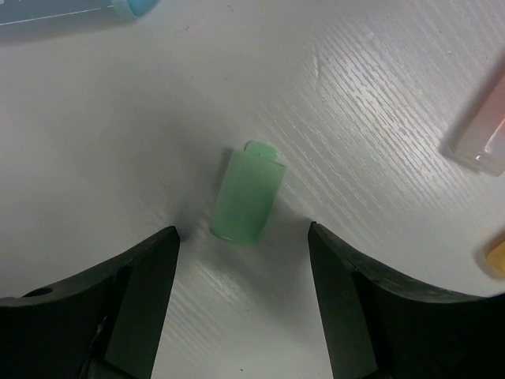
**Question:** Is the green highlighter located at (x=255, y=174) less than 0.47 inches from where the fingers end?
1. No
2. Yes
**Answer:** 1

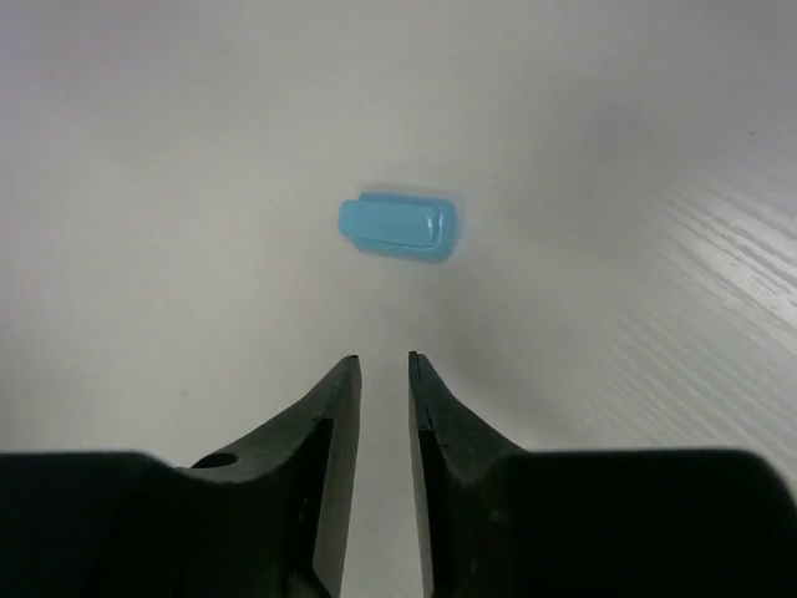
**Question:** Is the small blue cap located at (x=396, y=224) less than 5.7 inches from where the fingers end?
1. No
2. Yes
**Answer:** 2

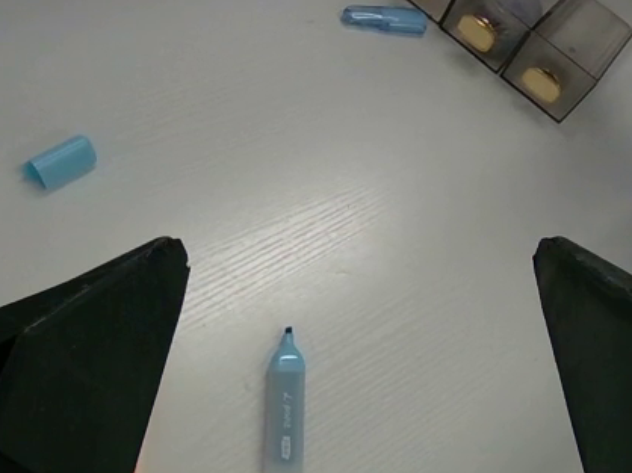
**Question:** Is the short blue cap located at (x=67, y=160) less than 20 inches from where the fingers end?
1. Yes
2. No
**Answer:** 1

